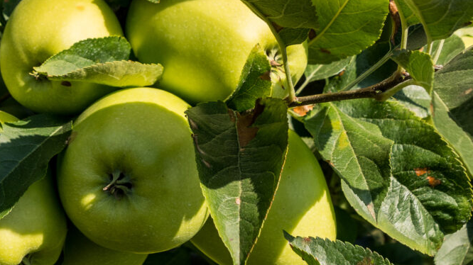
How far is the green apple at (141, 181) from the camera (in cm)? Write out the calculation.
Opposite edges: (132, 88), (132, 252)
Physical size ≈ 7.2 cm
Size in the image = 252 − 88 = 164 px
Focal length ≈ 2740 px
Distance from the camera = focal length × physical size ÷ size in the image = 2740 × 7.2 ÷ 164 = 120.3 cm
